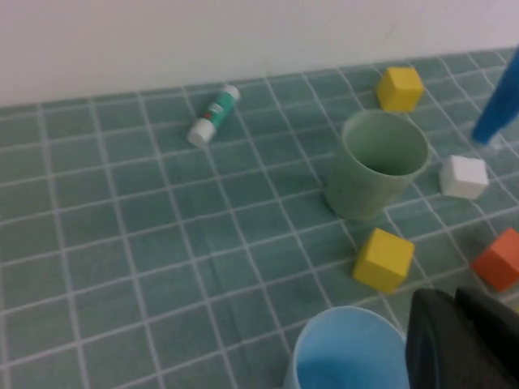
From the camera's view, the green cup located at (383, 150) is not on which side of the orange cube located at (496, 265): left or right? right
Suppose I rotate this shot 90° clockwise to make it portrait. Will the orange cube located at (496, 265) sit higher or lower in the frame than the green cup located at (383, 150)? lower
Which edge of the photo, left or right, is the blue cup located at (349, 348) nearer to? right
